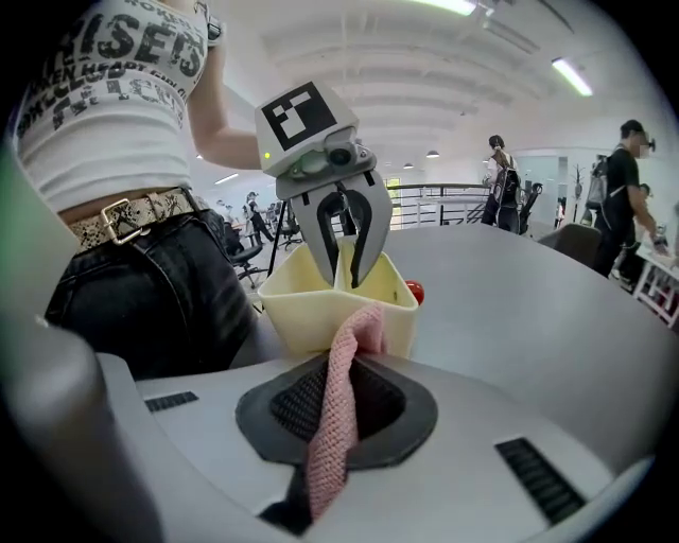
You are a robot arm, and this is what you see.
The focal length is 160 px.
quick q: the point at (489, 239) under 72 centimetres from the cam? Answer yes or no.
yes
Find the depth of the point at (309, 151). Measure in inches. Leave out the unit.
4.6
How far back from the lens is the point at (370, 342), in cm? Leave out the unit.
10.1
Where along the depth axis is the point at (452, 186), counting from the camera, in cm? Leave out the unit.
274.3
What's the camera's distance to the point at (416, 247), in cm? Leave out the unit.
42.5
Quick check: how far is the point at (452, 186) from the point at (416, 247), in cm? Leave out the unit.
353.3
